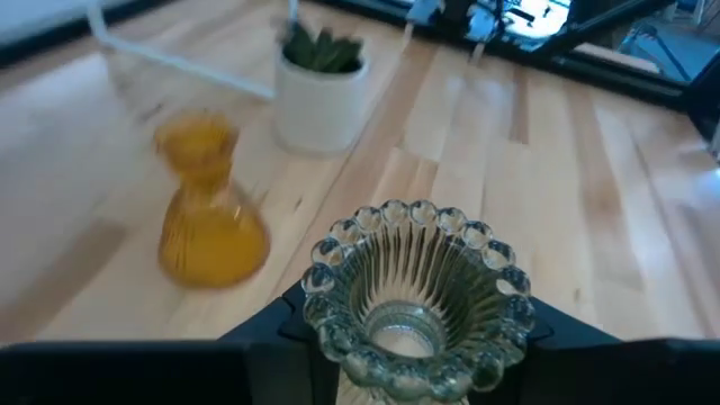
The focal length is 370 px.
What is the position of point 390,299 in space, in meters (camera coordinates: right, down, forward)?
(0.007, 0.023, 0.090)

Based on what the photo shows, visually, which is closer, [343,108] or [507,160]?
[343,108]

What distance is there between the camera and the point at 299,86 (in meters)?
0.289

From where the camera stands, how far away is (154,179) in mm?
280

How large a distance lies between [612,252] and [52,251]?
16.40 inches

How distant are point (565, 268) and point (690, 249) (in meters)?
0.146

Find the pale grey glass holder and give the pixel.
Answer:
(419, 295)

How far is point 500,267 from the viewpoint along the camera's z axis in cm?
7.4

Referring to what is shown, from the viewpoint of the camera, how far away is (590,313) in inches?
10.30

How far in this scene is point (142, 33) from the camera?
433 mm

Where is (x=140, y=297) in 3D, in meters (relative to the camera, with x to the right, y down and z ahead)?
(-0.132, 0.054, 0.215)

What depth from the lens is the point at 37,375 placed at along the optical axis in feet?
0.117

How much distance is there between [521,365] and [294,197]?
0.247 metres

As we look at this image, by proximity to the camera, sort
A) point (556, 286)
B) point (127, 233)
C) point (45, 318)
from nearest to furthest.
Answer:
point (45, 318) < point (127, 233) < point (556, 286)

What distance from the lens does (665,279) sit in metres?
0.298

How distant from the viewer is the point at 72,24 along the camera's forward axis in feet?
1.312

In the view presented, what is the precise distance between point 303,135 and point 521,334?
28.4 cm

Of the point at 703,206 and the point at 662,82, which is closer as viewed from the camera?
the point at 703,206
